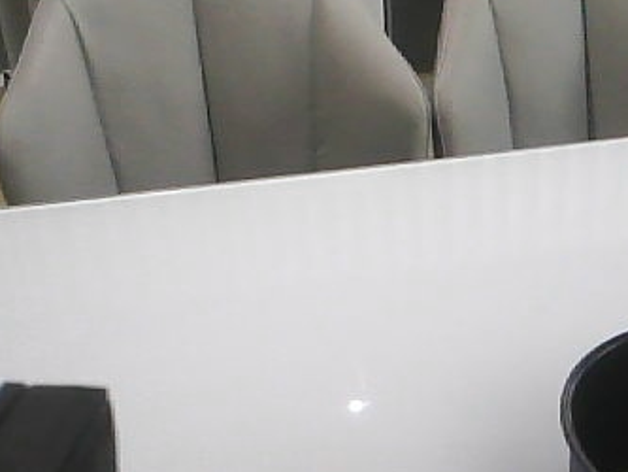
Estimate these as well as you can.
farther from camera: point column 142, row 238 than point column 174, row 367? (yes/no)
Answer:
Yes.
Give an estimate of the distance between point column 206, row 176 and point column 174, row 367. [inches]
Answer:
About 22.4 inches.
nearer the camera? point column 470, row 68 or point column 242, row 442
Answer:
Point column 242, row 442.
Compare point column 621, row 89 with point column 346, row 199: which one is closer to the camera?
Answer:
Point column 346, row 199.
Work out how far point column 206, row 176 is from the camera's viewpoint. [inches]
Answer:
About 45.7 inches.
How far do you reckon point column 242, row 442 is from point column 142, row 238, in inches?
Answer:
About 11.7 inches.
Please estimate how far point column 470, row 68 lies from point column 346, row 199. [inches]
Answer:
About 14.0 inches.
